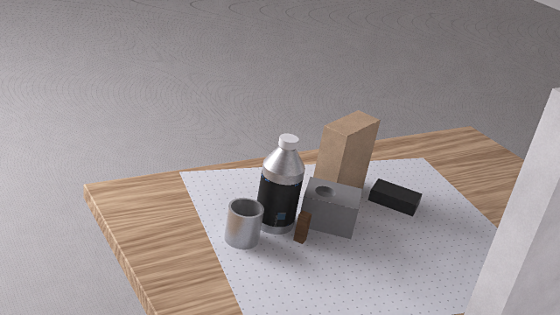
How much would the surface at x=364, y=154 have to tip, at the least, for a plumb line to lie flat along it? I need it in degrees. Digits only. 0
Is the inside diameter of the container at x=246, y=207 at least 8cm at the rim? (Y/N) N
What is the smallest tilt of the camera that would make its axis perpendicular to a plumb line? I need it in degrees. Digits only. 29
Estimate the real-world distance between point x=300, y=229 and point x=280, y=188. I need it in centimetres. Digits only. 8
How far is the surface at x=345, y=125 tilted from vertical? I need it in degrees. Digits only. 90
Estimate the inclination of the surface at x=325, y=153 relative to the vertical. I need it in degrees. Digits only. 0
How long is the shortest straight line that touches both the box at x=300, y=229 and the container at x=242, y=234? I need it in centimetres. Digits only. 6
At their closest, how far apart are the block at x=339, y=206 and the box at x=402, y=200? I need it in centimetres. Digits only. 7
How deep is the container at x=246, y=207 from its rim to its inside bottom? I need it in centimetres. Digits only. 5
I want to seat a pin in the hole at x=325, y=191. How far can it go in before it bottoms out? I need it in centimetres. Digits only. 1
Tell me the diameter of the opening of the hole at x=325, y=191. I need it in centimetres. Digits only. 3
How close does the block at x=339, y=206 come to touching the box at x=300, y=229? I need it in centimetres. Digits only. 3
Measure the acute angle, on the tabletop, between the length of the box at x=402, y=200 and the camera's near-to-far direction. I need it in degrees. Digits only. 71
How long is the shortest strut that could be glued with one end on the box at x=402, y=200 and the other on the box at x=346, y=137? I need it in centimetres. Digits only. 2
